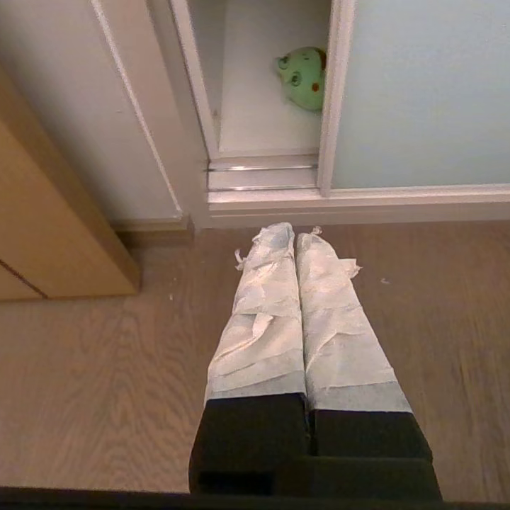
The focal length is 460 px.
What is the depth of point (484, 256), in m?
0.790
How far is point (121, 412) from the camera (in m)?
0.724
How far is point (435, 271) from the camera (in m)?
0.784
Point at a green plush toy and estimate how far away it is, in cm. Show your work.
Position in the image: (304, 76)
Edge pixels: (298, 107), (302, 46)
Size in pixels = sqrt((302 - 298)^2 + (107 - 46)^2) = 61 px
Real size: about 10.4 cm
Distance from the camera = focal length * real size / size in pixels = 460 * 10.4 / 61 = 78.4 cm
